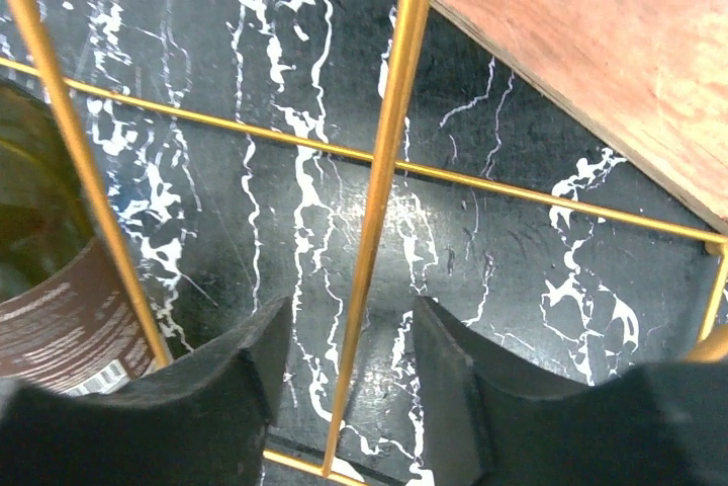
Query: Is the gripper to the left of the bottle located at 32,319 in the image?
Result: nope
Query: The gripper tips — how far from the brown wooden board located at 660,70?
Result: 22.2 cm
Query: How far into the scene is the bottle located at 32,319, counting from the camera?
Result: 13.3 cm
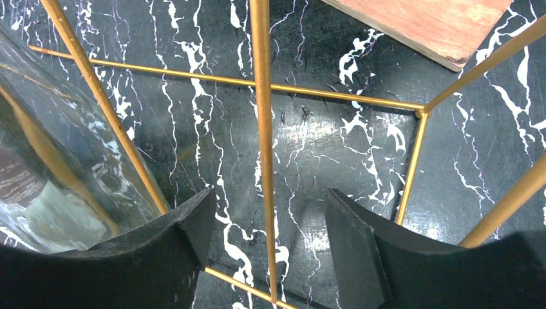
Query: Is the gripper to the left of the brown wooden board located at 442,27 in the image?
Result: yep
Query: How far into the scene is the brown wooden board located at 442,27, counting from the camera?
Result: 22.0 cm
